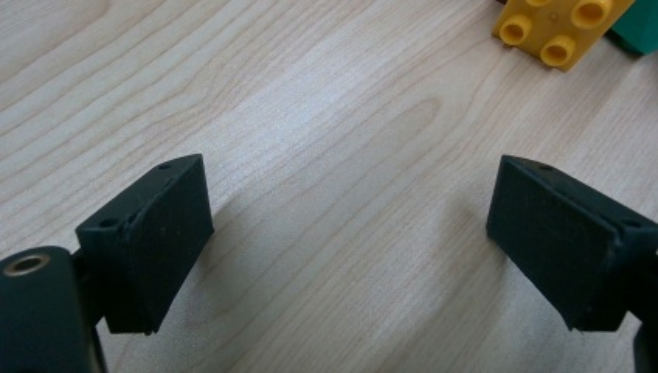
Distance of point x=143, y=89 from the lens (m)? Estimated at 0.118 m.
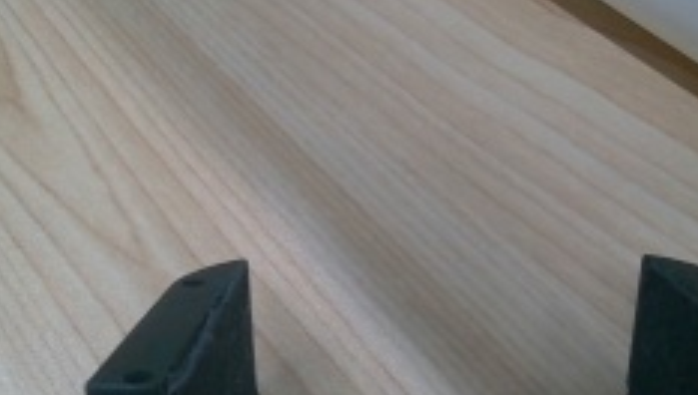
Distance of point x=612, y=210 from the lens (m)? Estimated at 0.121 m.
